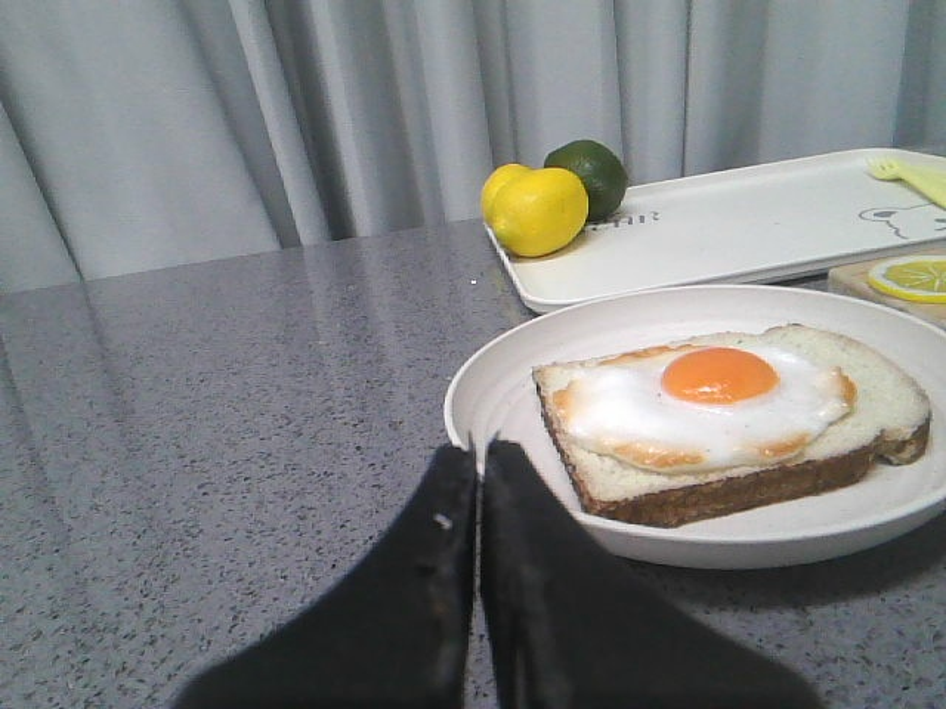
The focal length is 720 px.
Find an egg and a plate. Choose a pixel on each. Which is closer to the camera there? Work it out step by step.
Egg: at (711, 403), depth ≈ 26.5 cm
Plate: at (488, 389), depth ≈ 32.6 cm
Compare the depths: 26.5 < 32.6
Closer to the camera: egg
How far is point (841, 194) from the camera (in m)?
0.586
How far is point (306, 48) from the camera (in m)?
0.667
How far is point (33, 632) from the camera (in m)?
0.245
